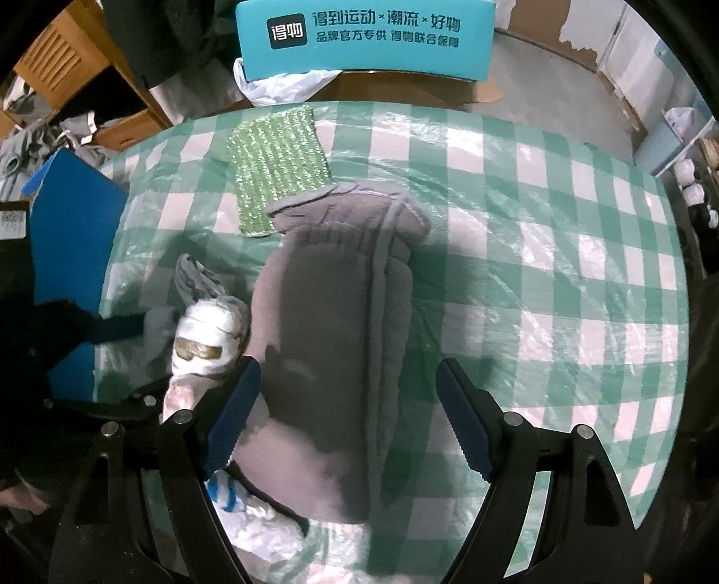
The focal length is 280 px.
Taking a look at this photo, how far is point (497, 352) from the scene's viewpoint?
0.167m

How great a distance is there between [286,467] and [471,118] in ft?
0.927

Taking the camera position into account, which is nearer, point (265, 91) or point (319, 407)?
point (319, 407)

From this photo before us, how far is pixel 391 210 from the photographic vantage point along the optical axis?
13.6 cm

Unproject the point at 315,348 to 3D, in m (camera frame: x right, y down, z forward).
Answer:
(-0.016, 0.029, 0.134)

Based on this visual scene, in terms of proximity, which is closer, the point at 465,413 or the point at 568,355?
the point at 465,413

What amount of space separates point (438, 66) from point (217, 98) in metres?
0.586

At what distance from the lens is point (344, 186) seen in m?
0.133

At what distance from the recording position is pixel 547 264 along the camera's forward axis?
17.0 centimetres

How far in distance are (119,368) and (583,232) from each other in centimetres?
41.3

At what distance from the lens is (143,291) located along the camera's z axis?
0.189m

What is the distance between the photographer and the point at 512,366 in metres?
0.163

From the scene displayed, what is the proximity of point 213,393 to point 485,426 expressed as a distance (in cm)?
8.9

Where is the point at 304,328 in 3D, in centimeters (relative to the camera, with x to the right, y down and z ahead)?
(-2.1, 1.8, 13.2)

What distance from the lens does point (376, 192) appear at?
0.134m

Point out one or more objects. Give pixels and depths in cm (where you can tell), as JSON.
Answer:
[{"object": "green-checked table", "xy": [561, 269], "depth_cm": 16.7}, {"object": "white plastic bag", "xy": [282, 85], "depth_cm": 30.2}, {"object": "teal printed box", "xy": [364, 35]}, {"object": "sparkly green cloth", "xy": [279, 165], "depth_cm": 18.9}]

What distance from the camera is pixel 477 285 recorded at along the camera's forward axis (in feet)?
0.582

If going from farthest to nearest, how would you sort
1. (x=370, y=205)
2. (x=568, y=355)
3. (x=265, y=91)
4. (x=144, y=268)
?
(x=265, y=91)
(x=144, y=268)
(x=568, y=355)
(x=370, y=205)
